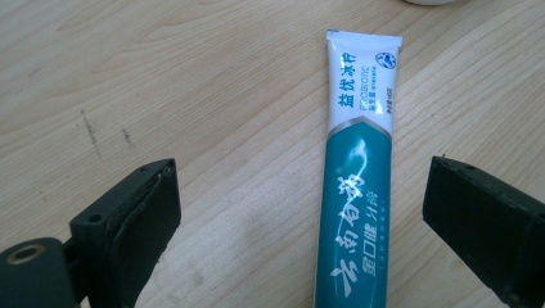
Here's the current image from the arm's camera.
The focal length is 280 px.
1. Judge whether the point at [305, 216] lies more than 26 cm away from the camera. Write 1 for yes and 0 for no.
0
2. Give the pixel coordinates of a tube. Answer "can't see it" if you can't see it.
[359, 193]
